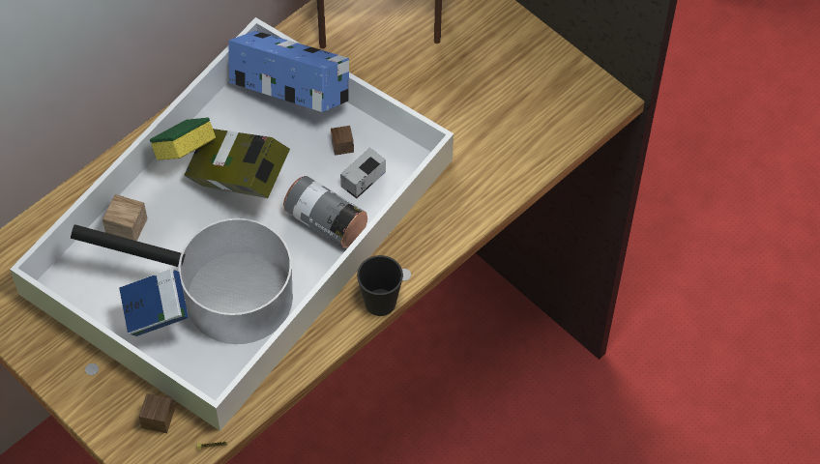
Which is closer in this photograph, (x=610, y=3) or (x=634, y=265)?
(x=610, y=3)

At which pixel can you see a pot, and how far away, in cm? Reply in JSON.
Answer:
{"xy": [223, 275], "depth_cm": 288.3}

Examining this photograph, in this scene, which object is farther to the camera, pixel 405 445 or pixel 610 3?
pixel 405 445

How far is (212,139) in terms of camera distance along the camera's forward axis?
9.610ft

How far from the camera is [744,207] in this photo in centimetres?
402.9

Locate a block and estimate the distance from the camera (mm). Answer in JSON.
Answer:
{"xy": [125, 217], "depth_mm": 2885}

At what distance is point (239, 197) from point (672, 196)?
53.90 inches

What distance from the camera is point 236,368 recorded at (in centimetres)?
280.2

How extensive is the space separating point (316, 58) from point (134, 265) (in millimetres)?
436

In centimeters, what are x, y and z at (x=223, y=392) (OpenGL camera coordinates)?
(-27.1, -23.4, -269.9)

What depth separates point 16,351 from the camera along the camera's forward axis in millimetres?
2818

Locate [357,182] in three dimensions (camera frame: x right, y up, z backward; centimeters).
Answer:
(-8.3, 7.9, -293.6)

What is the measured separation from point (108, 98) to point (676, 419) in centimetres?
135.0

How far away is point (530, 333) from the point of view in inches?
151.91

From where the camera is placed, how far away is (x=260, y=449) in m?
3.713

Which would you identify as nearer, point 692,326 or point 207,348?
point 207,348

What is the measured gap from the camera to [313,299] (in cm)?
279.6

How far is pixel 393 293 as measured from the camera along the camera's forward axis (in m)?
2.790

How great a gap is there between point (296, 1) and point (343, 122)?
45.9 centimetres
